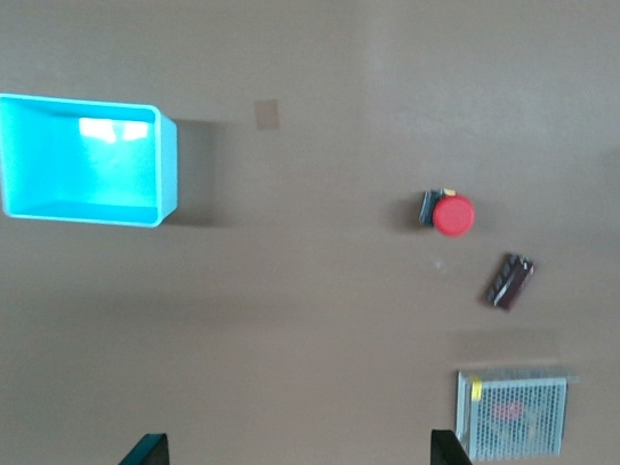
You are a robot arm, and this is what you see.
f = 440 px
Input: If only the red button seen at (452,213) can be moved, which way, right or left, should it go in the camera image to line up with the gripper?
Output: Left.
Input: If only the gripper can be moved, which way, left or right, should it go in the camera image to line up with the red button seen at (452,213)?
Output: Right.
